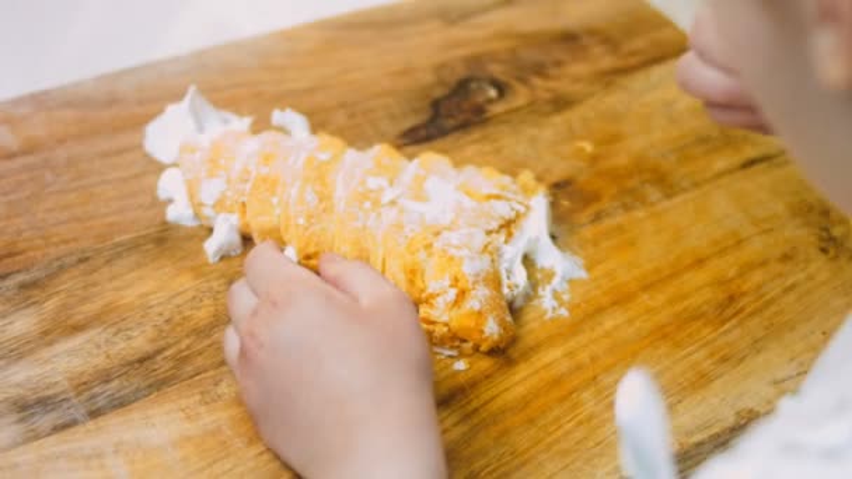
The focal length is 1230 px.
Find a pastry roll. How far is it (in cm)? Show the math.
Location: (369, 214)
Opposite edges: (146, 139), (566, 282)
Size in pixels = sqrt((566 - 146)^2 + (282 - 139)^2) = 444 px
Real size: about 12.5 cm
Depth = focal length * real size / size in pixels = 1230 * 12.5 / 444 = 34.6 cm
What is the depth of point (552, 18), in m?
0.436
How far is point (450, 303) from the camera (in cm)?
32.9
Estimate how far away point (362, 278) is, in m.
0.321
